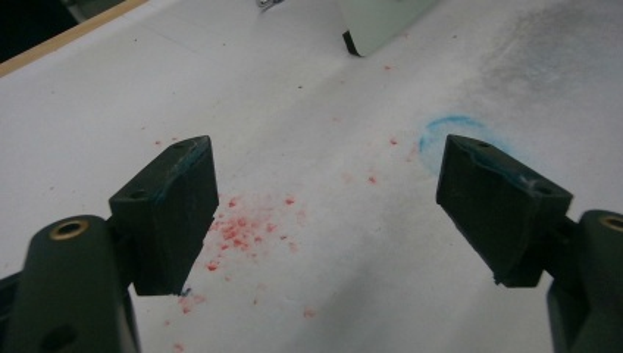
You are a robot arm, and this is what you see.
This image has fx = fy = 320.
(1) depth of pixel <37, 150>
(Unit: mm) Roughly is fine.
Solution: 240 mm
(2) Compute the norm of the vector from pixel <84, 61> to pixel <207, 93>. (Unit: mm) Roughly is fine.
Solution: 172 mm
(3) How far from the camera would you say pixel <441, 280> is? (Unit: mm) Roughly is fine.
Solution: 138 mm
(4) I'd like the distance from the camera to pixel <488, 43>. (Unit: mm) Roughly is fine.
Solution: 228 mm
